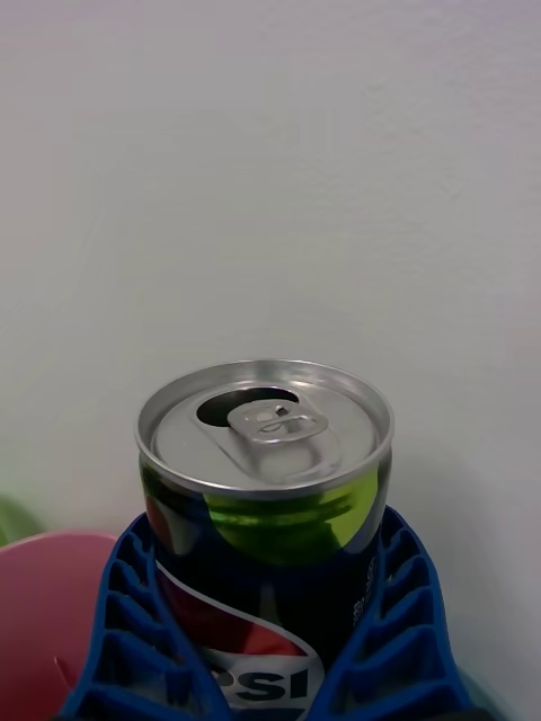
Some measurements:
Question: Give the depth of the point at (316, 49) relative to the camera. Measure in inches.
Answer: 5.9

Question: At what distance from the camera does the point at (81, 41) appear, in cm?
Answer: 18.6

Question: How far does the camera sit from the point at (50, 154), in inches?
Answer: 8.5

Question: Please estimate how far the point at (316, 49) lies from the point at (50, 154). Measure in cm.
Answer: 13.9

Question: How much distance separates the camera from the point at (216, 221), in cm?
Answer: 18.8

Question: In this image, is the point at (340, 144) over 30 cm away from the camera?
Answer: No

